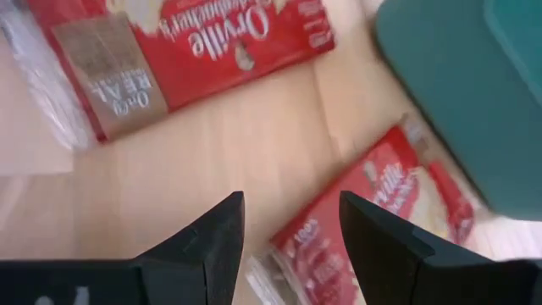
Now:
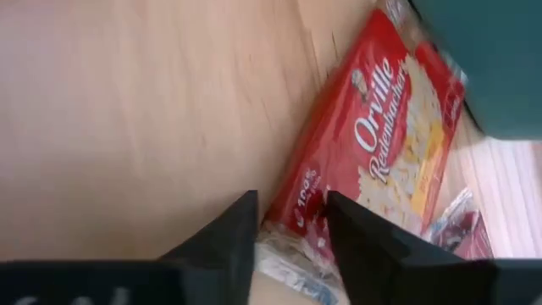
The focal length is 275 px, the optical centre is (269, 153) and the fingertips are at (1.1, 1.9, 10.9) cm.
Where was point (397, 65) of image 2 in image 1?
[408, 171]
